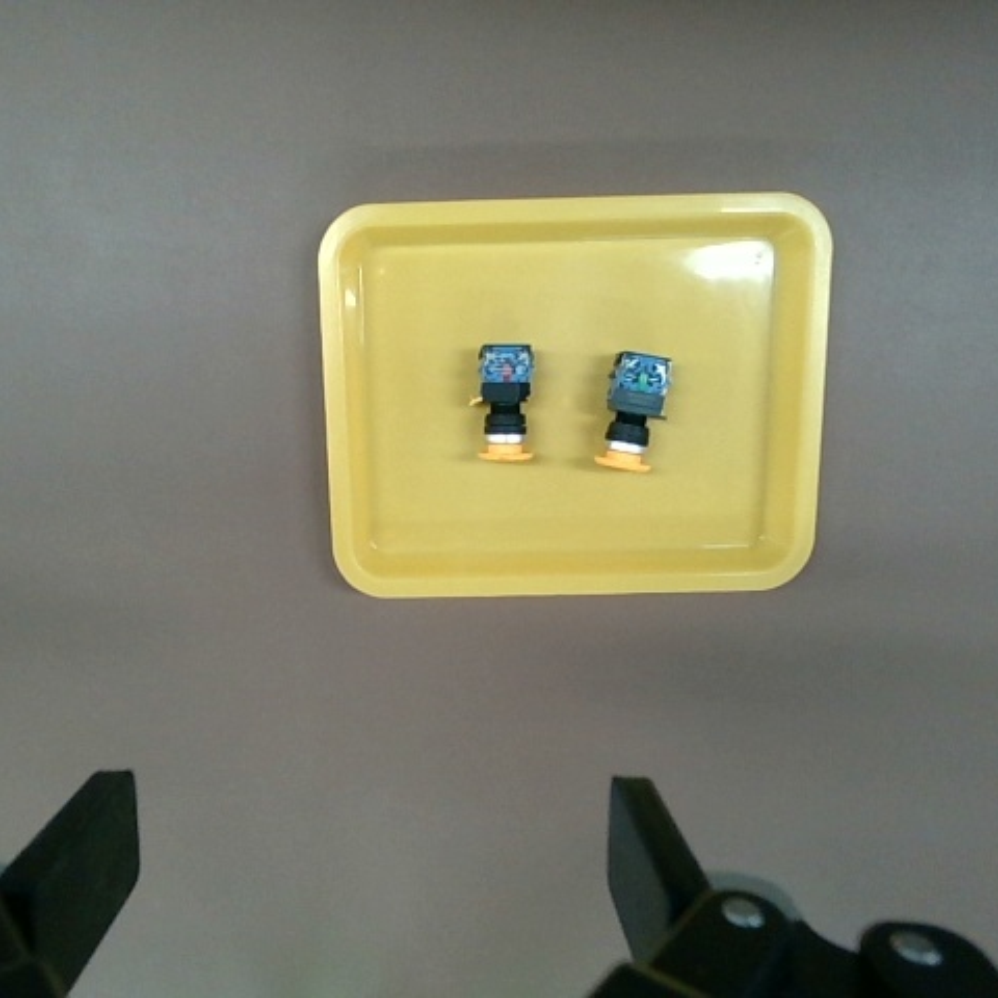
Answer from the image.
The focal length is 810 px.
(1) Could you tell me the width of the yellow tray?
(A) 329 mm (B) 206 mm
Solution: (A) 329 mm
